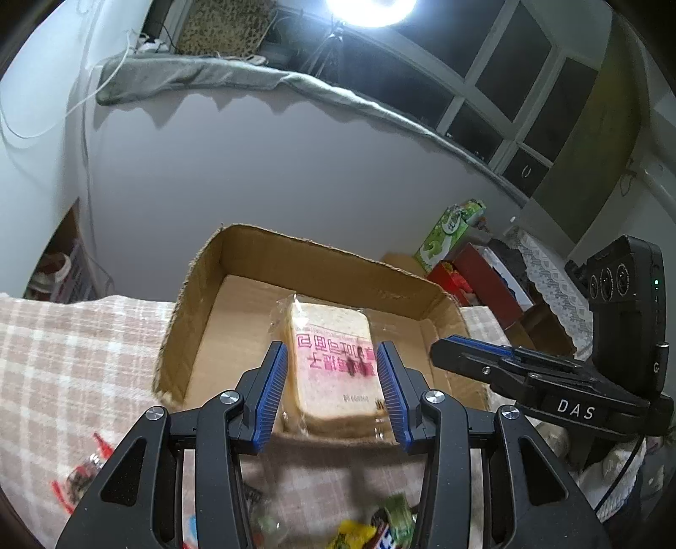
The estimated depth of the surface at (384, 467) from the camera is 18 centimetres.
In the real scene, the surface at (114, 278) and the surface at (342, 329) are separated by 77 centimetres, point to point.
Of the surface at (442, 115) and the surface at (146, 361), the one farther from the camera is the surface at (442, 115).
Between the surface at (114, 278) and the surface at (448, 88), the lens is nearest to the surface at (114, 278).
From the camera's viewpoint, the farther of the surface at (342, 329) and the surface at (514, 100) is the surface at (514, 100).
